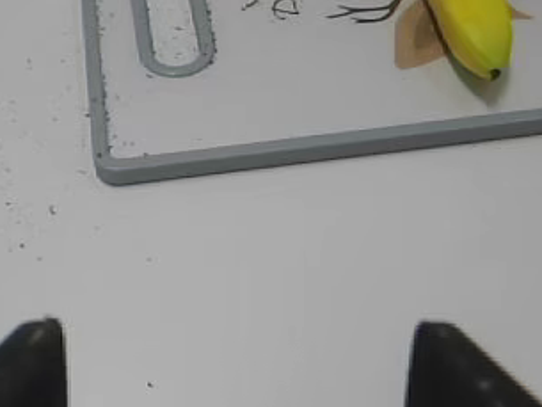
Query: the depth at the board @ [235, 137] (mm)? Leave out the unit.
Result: 419
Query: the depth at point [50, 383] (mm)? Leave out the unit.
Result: 108
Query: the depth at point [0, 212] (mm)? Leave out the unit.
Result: 397
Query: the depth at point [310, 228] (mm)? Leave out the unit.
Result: 395
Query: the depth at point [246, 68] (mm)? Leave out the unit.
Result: 446
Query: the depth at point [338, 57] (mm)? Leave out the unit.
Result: 450
